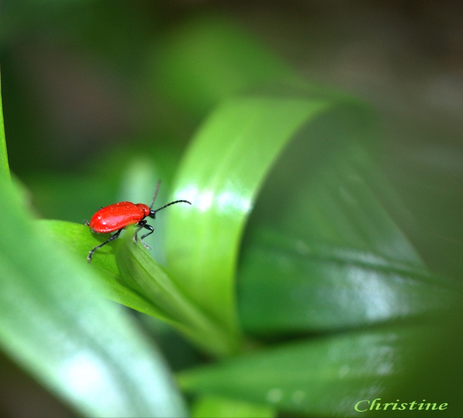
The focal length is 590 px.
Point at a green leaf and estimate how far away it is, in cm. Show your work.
Location: (225, 194)
Endpoints: (190, 296), (261, 97)
Apparent size = √((261 − 190)² + (296 − 97)²) = 211 px
Physical size ≈ 2.1 cm
Depth = focal length × physical size / apparent size = 590 × 2.1 / 211 = 5.9 cm
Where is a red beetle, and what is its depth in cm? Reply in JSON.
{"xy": [125, 219], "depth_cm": 6.0}
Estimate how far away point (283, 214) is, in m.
0.067
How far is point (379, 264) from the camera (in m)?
0.059
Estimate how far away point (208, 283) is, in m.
0.059
